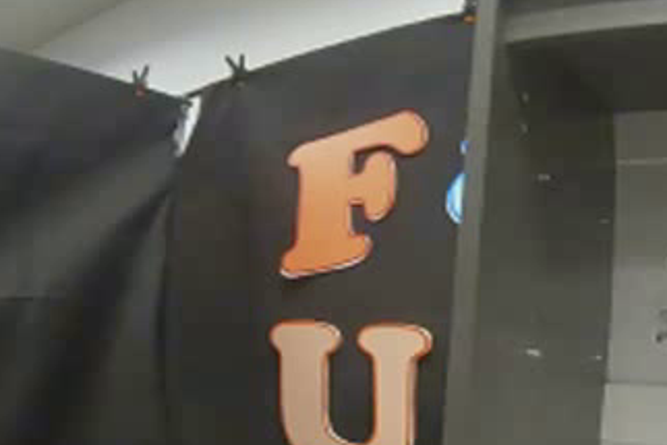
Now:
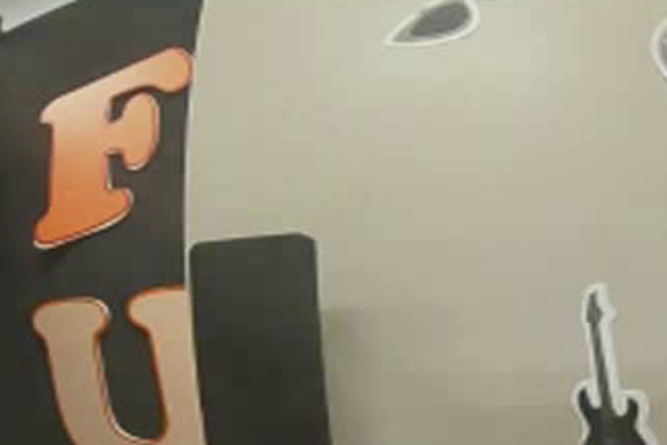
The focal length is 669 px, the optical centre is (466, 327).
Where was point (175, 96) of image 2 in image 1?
[410, 158]
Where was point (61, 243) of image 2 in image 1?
[304, 274]
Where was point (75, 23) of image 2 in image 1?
[316, 71]
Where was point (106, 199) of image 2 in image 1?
[347, 243]
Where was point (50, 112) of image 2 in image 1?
[298, 157]
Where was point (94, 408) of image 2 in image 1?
[313, 413]
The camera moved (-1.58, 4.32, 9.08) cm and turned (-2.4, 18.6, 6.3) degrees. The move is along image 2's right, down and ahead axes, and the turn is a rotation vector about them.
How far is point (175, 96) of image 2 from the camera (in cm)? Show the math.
In image 1: (410, 158)
Lens distortion: too large to triangulate
Depth by eye: about 86.4 cm
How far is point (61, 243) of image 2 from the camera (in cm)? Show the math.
In image 1: (304, 274)
Lens distortion: too large to triangulate
Depth by eye: about 87.5 cm
